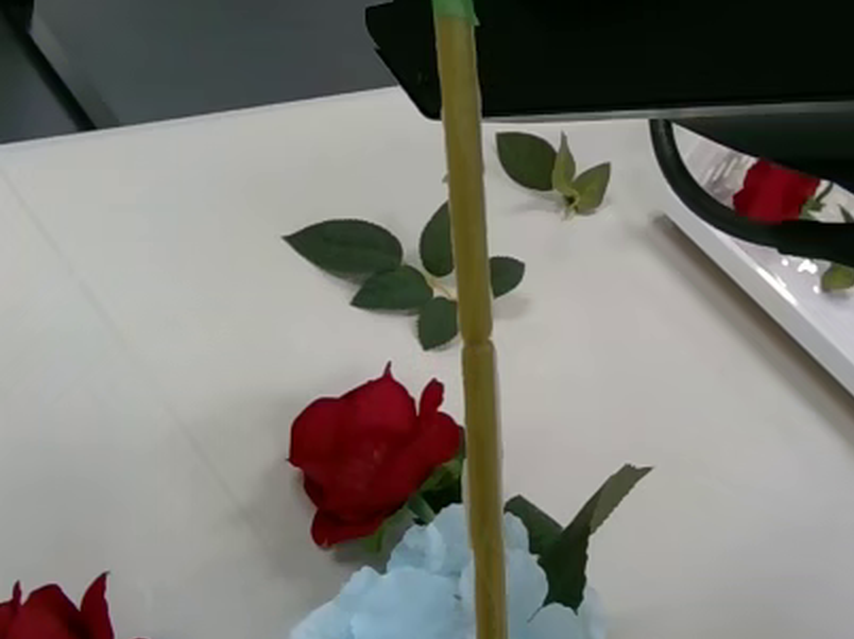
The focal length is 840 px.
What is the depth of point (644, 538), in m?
0.493
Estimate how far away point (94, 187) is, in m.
0.497
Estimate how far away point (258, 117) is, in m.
0.610
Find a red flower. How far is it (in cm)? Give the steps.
Position in the image: (370, 453)
Opposite edges: (305, 484), (450, 418)
Span in the image = √((450 - 305)² + (484 - 418)²) = 159 px
True span ≈ 8.0 cm
Depth = focal length × true span / span in the image = 840 × 8.0 / 159 = 42.3 cm
